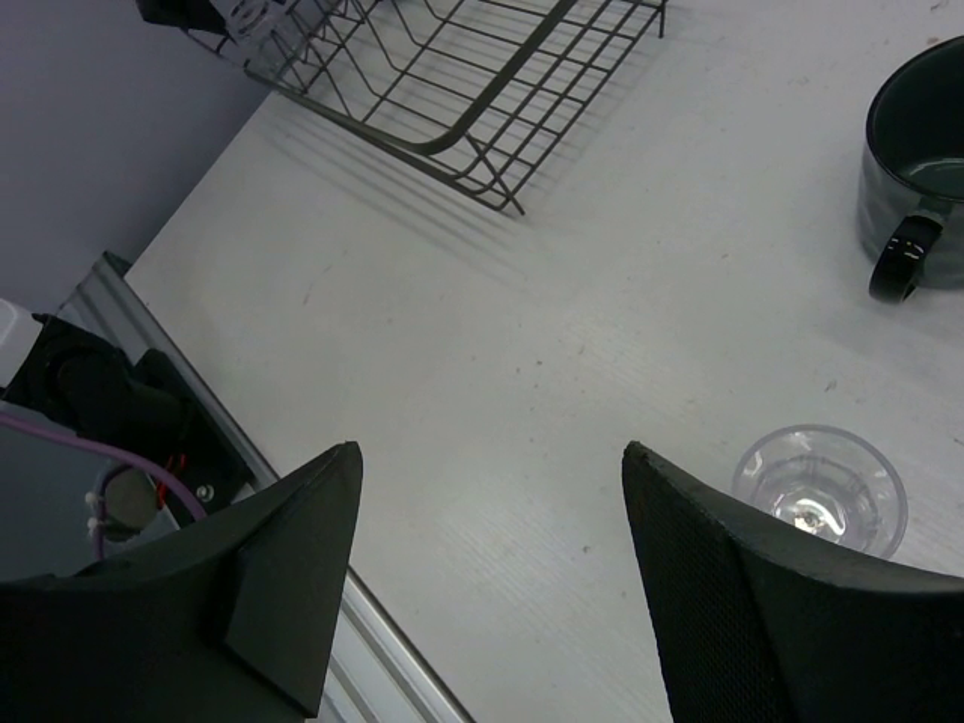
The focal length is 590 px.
Q1. What depth does the camera see the dish rack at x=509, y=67 at?
A1. approx. 0.349 m

Q2. Advance the TCP 0.2 m along its approach direction: would it remain short of the dark mug? (Y/N)
A2. N

Q3. Which direction and how far sideways to align the fingertips with the dark mug?
A3. right: 0.181 m

Q4. The dish rack, left or right of the fingertips, and how much?
A4. right: 0.010 m

